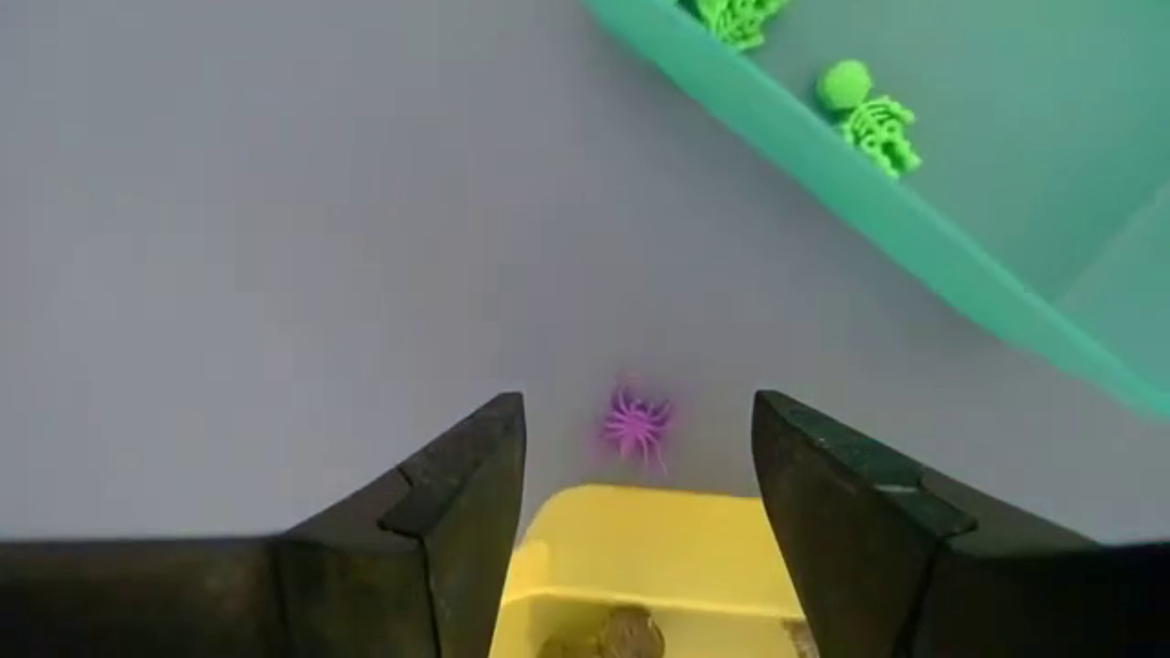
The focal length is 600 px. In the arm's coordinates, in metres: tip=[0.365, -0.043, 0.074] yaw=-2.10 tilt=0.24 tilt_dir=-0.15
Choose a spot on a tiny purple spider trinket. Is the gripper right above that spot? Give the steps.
Tiny purple spider trinket: at (635, 428)
Going straight down, the gripper lands at: (640, 351)
Gap right in the picture ≈ -0.001 m
Gap up in the picture ≈ -0.025 m
Picture right, in the arm's axes = (cos(yaw), sin(yaw)) = (cos(-2.10), sin(-2.10)) = (-0.505, -0.863)
Picture up, in the arm's axes = (-sin(yaw), cos(yaw)) = (0.863, -0.505)
Move = gap right × picture right + gap up × picture up = -0.001 × (-0.505, -0.863) + (-0.025) × (0.863, -0.505) = (-0.021, 0.013) m
New position = tip + move = (0.365, -0.043) + (-0.021, 0.013) = (0.344, -0.030) m
Length of the move = √((-0.021)² + 0.013²) = 0.025 m
Lined up (within 0.02 m)? 0.025 ≥ 0.02, so no
